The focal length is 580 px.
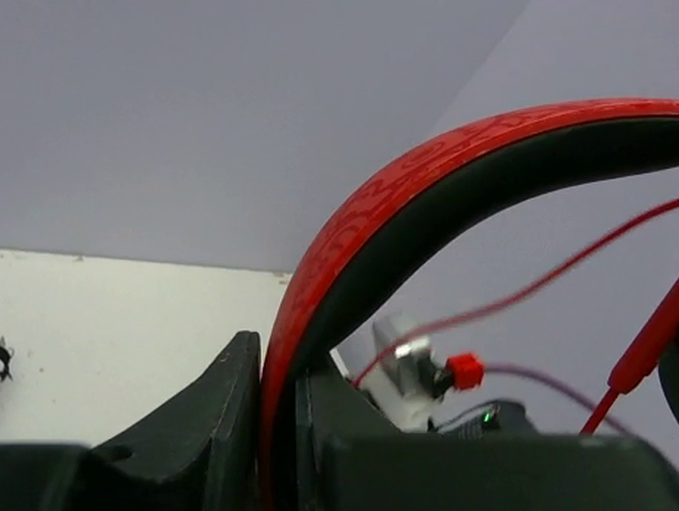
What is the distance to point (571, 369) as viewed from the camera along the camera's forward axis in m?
0.808

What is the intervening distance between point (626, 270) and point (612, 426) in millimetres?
203

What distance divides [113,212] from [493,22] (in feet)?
2.086

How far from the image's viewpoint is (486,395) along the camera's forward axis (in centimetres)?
89.1

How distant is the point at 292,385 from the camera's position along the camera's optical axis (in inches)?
4.24

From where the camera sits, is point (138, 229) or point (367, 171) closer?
point (138, 229)

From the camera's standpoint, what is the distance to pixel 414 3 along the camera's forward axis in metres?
0.802

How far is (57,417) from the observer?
64.6 centimetres

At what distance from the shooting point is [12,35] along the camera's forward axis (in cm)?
58.6

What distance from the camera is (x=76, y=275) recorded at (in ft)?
2.664

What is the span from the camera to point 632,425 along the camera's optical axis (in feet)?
2.394

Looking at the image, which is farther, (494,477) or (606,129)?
(606,129)

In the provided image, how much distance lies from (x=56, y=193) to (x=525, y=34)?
2.357 feet

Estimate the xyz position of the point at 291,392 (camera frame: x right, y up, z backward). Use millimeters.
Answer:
(-9, -26, -108)

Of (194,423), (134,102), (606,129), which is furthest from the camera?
(134,102)

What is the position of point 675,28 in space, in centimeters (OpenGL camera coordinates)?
(41.1, 27.7, -73.9)

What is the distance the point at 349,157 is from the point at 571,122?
87.9 cm

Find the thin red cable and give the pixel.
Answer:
(560,270)
